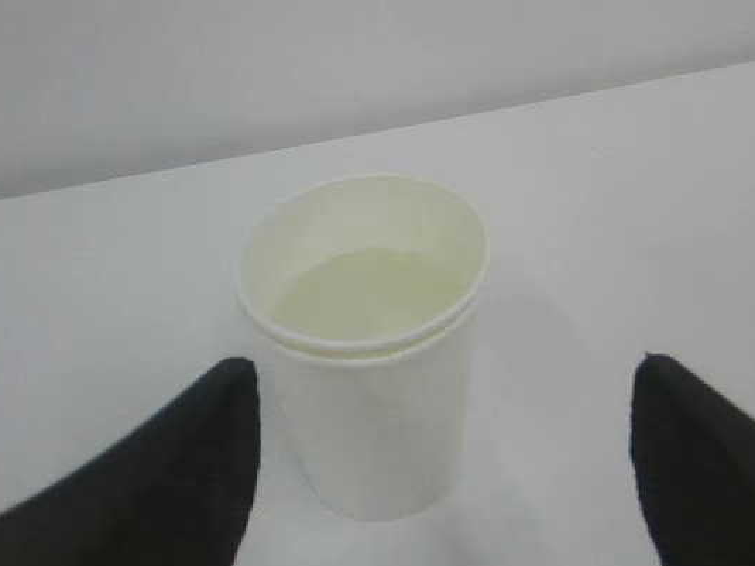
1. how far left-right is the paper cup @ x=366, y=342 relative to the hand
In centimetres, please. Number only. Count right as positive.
-1.8
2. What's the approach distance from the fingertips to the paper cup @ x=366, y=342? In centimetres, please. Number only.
3.7
